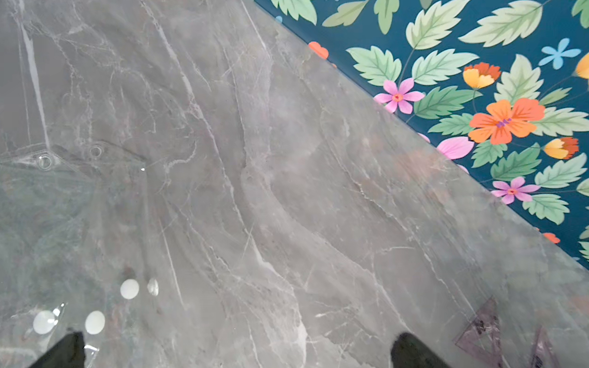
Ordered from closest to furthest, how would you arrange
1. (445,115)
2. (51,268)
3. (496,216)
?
(51,268) < (445,115) < (496,216)

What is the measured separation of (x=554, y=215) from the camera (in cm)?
58.6

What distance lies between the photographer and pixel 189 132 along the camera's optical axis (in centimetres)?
28.3

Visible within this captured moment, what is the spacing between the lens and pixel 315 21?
43.4cm

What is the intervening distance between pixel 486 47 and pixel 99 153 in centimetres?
44.3

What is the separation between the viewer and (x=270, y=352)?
260mm

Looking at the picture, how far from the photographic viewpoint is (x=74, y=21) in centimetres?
25.4

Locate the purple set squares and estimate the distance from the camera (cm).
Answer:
(484, 334), 41.4 cm

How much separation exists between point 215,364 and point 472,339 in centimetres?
30.8

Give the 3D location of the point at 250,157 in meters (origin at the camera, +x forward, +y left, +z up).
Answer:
(0.312, 0.046, 0.025)

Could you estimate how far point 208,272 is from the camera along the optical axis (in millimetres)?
252

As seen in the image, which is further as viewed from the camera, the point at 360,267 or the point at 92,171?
the point at 360,267

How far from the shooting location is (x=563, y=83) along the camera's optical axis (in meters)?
0.426

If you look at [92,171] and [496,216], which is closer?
[92,171]

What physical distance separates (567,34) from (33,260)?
21.31 inches

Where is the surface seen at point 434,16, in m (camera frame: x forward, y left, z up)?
(0.398, -0.162, 0.188)

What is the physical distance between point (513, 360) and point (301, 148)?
1.139 ft

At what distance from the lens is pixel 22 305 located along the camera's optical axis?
178 mm
